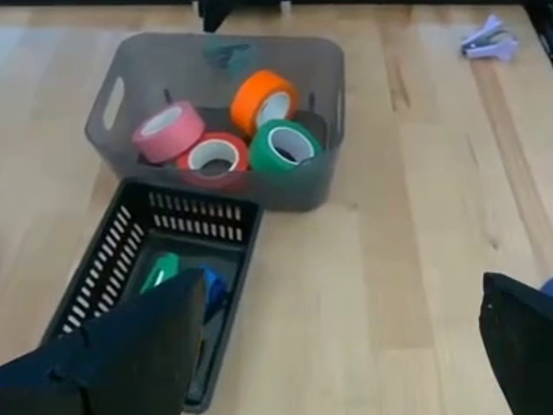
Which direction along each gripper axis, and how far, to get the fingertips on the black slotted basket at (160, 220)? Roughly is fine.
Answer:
left: 12 cm; down: 9 cm; forward: 26 cm
